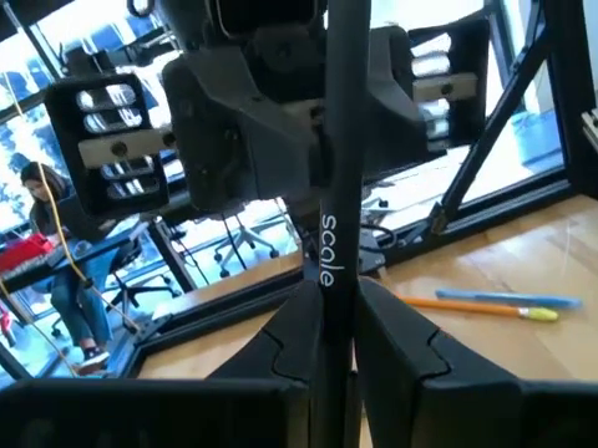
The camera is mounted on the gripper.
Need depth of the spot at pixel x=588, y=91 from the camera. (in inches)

around 20.0 in

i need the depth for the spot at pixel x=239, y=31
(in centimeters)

around 16.3 cm

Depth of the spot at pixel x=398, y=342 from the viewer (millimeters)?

around 70 mm

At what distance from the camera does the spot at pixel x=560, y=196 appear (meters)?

around 0.566 m

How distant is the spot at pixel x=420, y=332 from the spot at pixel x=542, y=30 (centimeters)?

around 54.5 cm

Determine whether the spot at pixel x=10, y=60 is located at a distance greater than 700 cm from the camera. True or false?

false

